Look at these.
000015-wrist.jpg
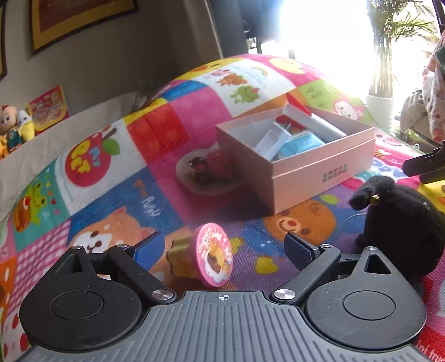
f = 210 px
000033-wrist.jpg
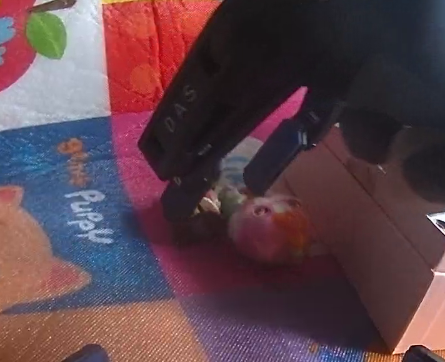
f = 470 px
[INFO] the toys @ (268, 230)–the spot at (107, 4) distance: 232 mm
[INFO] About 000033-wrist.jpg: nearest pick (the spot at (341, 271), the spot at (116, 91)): The spot at (341, 271)
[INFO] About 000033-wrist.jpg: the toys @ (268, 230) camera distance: 261 mm
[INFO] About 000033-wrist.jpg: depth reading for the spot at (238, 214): 272 mm
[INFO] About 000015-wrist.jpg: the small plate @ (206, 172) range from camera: 329 mm
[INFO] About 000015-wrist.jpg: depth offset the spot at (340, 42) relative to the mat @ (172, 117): 1208 mm
